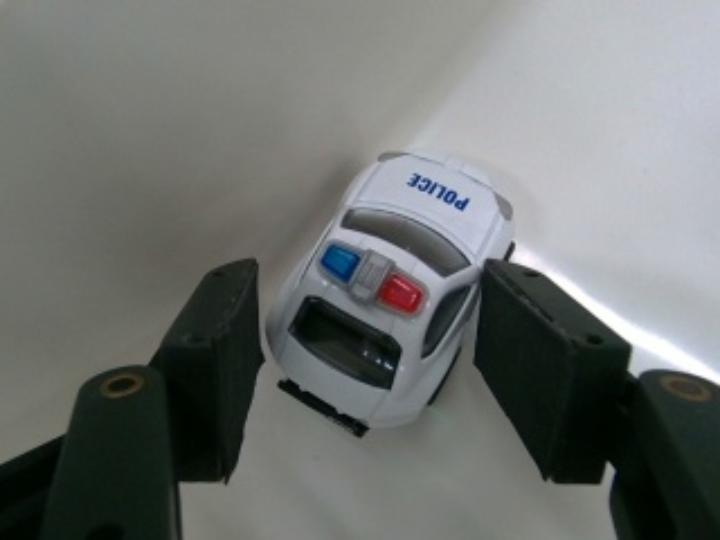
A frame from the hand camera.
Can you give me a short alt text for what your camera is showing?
A white toy police car sits between two dark gripper fingers on a plain white surface.

Now determine: the spot at (160, 246) or the spot at (676, 174), which is farther from the camera? Format: JSON
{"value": "spot at (676, 174)"}

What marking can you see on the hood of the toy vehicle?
The word "POLICE" in blue

Which of the point at (55, 169) and the white toy police car at (403, 226) is the camera farther from? Format: JSON
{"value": "white toy police car"}

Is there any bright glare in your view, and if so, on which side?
Yes, a bright streak on the right

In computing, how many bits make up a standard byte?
Eight bits

